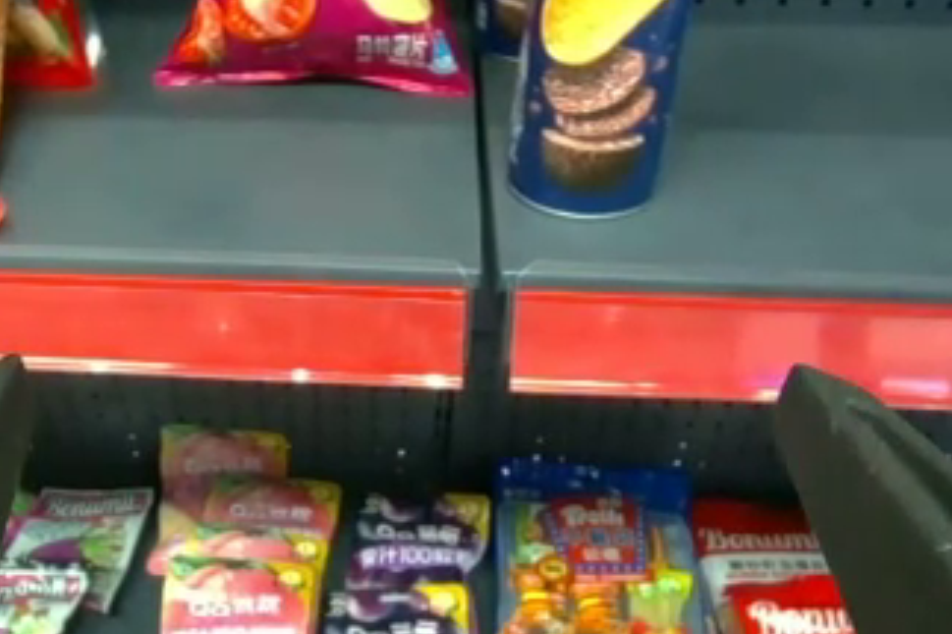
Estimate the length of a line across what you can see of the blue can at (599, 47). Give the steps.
Actual span ≈ 5.9 cm
Endpoints: (526, 37), (675, 58)
Span in pixels = √((675 - 526)² + (58 - 37)²) = 150 px
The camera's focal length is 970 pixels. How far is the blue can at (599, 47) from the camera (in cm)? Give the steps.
Distance = focal length × actual span / span in pixels = 970 × 5.9 / 150 = 38.2 cm
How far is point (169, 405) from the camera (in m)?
0.850
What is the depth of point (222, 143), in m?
0.481
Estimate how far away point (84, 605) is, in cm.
76.0
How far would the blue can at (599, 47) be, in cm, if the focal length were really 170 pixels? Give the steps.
Distance = focal length × actual span / span in pixels = 170 × 5.9 / 150 = 6.7 cm
